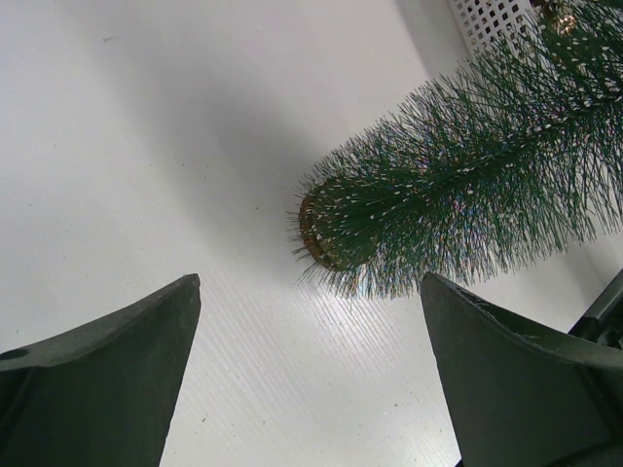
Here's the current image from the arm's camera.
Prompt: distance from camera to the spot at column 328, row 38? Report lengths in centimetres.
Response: approx. 38 cm

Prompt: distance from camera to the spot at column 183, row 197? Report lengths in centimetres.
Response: approx. 32 cm

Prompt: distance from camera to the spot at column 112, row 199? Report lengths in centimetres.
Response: approx. 30 cm

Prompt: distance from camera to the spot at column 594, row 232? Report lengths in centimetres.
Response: approx. 52 cm

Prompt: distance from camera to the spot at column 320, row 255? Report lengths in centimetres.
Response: approx. 35 cm

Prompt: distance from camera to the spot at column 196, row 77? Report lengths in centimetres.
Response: approx. 33 cm

